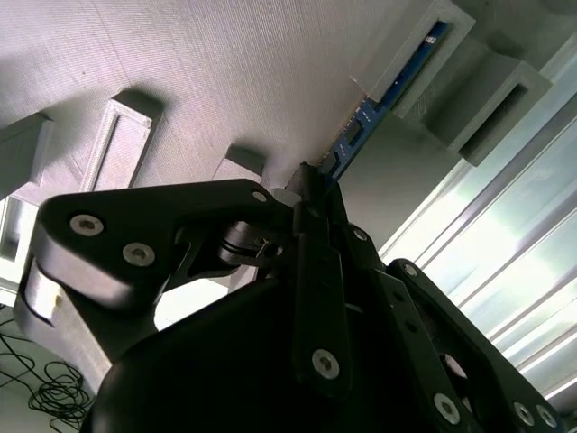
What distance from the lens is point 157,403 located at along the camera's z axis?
0.171 feet

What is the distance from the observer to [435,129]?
14.2 centimetres

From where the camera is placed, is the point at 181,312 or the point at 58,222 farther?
the point at 181,312

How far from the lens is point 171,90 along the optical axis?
0.141 m

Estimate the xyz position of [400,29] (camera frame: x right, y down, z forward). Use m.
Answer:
(0.038, -0.062, 0.119)

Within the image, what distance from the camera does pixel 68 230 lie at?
0.069m

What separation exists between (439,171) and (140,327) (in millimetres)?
138

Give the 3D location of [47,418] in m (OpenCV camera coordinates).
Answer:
(-1.063, 0.903, 1.564)

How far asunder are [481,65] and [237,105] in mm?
93

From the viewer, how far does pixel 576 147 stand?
159 mm

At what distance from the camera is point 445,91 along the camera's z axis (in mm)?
139

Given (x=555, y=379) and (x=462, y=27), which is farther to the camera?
(x=555, y=379)

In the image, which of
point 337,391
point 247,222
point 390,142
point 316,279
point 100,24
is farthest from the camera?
point 390,142

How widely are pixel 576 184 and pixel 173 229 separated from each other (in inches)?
7.32

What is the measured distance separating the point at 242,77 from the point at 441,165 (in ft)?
0.305

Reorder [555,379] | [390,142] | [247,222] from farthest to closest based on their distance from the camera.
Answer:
1. [555,379]
2. [390,142]
3. [247,222]

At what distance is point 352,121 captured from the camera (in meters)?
0.144

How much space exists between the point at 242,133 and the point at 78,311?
0.101 metres

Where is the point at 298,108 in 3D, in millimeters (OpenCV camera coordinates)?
(5, -43, 144)

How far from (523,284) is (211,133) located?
189 mm

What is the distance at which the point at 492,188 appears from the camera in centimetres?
16.9

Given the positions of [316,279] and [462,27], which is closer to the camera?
[316,279]

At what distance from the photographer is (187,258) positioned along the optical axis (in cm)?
10.0
